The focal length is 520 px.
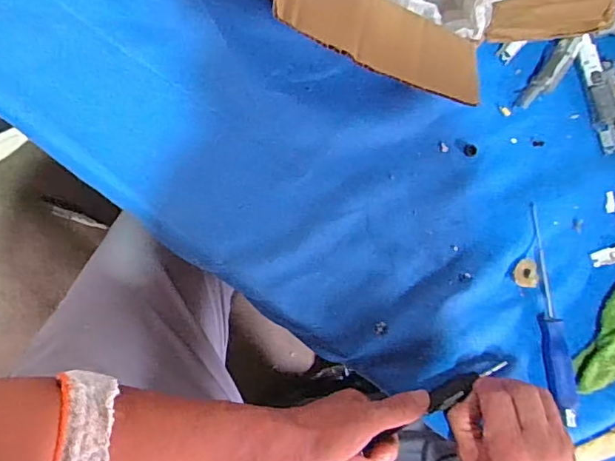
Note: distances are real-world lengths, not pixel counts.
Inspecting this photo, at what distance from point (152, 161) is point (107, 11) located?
12.6 cm

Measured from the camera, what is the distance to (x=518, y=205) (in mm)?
473

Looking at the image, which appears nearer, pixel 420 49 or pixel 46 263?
pixel 420 49

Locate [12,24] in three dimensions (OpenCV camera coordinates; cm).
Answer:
(-23.0, -16.0, 39.9)

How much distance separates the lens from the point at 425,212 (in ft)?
1.491

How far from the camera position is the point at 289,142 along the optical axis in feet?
1.426

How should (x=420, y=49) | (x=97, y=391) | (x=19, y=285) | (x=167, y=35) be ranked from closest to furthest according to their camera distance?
1. (x=97, y=391)
2. (x=420, y=49)
3. (x=167, y=35)
4. (x=19, y=285)

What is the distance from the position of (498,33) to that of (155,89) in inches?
10.04

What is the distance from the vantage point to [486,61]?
0.490 metres

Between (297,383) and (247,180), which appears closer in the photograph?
(247,180)

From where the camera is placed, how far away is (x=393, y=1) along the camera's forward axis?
0.369 m

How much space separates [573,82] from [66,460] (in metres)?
0.514

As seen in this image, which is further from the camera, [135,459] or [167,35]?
[167,35]

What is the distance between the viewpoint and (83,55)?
0.404 meters

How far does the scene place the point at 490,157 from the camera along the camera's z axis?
47.6cm

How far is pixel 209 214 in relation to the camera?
1.350ft

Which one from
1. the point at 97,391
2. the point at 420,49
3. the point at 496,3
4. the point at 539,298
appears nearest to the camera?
the point at 97,391

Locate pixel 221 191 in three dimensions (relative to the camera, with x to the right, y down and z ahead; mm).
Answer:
(-70, -31, 415)

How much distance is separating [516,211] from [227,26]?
29.6 cm

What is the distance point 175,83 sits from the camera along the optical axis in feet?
1.360

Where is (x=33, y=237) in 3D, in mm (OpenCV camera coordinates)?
(-506, 14, 926)

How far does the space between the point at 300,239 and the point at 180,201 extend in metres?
0.101

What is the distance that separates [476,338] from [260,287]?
0.617 ft
